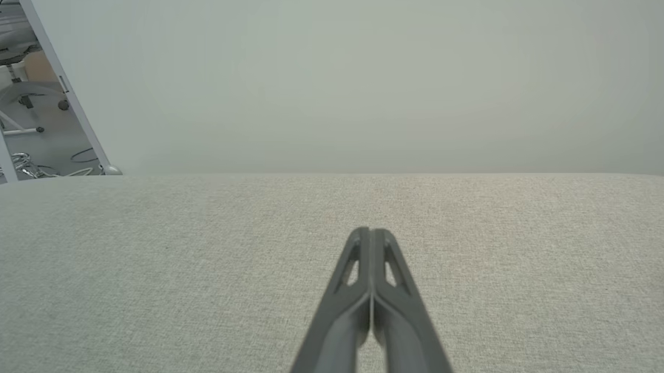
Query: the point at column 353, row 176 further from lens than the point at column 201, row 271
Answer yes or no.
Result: yes
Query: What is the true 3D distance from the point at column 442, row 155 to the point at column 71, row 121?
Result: 244.8 cm
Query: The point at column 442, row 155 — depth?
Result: 64.3 cm
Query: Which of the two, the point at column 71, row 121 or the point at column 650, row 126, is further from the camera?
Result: the point at column 71, row 121
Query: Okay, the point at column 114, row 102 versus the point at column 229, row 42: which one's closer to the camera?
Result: the point at column 229, row 42
